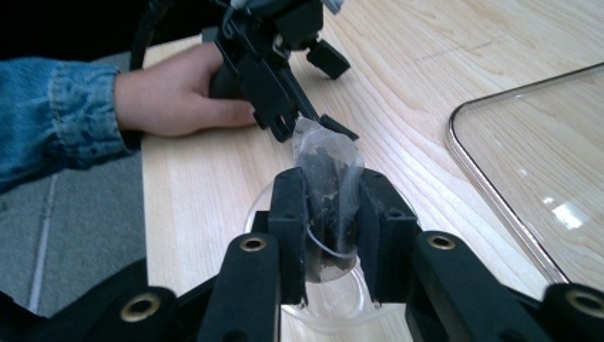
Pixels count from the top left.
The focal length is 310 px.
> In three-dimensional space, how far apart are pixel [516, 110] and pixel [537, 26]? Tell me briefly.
The distance from pixel [516, 110] to pixel [537, 26] is 149 mm.
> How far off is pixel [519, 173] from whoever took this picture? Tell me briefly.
The z-distance from the camera to pixel [519, 173] is 241 mm.
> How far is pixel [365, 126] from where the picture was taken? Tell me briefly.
The depth of pixel [365, 126] is 283 mm.
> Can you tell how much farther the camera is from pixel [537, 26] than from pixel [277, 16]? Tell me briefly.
Relative to pixel [277, 16], pixel [537, 26] is further back by 152 mm.
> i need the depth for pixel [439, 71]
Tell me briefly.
The depth of pixel [439, 71] is 317 mm.
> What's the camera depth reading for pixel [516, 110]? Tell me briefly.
Pixel [516, 110] has a depth from the camera of 279 mm.
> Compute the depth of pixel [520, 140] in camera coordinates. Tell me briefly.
The depth of pixel [520, 140] is 260 mm.
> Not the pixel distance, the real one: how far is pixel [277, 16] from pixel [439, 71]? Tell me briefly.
As the crow flies, pixel [277, 16] to pixel [439, 71] is 198 mm.
